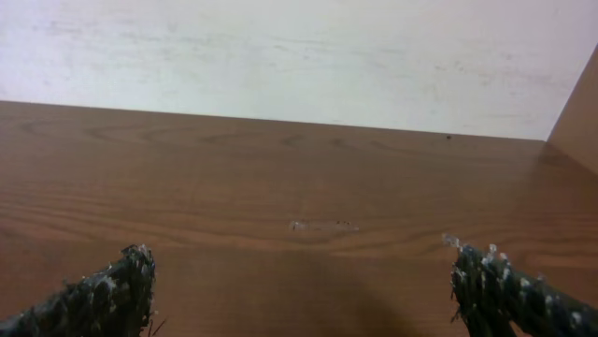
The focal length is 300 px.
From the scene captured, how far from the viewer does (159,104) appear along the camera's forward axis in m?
0.597

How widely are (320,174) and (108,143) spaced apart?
0.341 metres

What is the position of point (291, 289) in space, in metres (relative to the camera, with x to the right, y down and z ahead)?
(-0.005, 0.115, 0.284)

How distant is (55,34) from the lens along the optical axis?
20.94 inches

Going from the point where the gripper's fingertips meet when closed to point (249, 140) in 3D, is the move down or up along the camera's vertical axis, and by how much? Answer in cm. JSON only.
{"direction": "up", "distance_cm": 8.1}

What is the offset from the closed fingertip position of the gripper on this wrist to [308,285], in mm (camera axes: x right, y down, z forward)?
(12, 78, 194)

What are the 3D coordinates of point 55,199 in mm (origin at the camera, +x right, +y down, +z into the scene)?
(-289, 39, 361)

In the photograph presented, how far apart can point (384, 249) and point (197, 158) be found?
0.300 metres

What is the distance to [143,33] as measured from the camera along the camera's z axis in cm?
53.1

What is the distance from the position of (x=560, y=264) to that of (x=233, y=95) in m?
0.547

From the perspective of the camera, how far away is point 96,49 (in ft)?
1.785

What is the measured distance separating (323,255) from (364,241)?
0.054m

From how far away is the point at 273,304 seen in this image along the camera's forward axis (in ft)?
0.882

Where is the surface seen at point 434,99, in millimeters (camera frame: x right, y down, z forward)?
(273, -132, 594)

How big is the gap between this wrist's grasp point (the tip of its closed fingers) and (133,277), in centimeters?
4.7

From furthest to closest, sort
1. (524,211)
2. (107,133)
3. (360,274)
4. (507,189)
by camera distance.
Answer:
(107,133) > (507,189) > (524,211) > (360,274)

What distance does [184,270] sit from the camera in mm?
291

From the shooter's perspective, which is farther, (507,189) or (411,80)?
(411,80)

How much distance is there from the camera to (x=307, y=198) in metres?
0.403

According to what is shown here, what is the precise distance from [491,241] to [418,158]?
19.5 cm

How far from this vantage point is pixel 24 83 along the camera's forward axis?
1.890 feet

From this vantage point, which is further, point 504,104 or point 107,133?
point 504,104

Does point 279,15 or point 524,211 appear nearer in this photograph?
point 524,211

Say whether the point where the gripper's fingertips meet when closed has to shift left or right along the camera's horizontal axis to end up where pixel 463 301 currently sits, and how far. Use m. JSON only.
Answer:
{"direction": "right", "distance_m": 0.049}

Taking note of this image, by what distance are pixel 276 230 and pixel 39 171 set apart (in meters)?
0.335

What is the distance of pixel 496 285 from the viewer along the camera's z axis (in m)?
0.072

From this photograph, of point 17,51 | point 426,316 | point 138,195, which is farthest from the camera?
point 17,51
